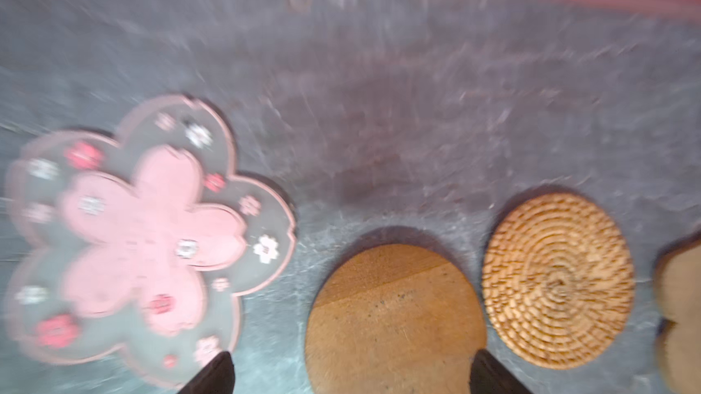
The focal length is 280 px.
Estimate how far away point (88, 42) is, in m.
0.153
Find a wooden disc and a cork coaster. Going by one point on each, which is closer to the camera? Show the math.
Wooden disc: pixel (396, 326), depth ≈ 15.8 cm
Cork coaster: pixel (557, 273), depth ≈ 17.9 cm
Depths: 15.8 < 17.9
Closer to the camera: wooden disc
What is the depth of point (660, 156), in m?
0.198
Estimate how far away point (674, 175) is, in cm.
19.9
